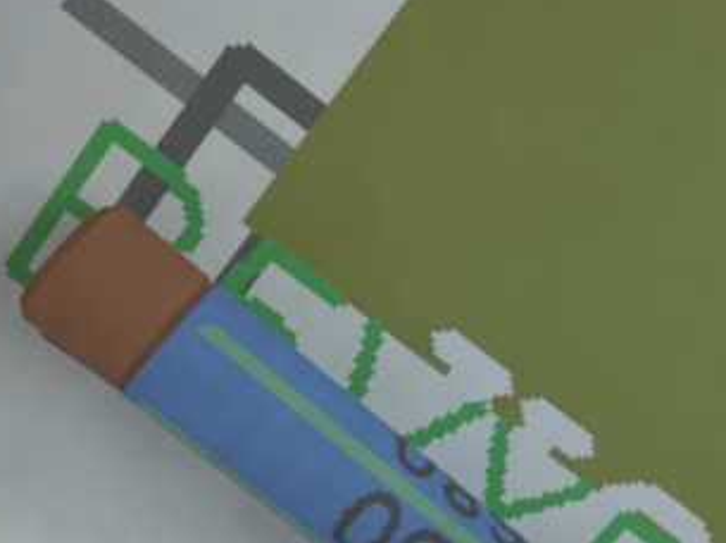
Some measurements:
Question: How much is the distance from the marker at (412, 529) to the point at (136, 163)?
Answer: 0.043 meters

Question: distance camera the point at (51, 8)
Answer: 0.105 meters

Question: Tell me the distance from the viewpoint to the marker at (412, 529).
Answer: 0.098 meters

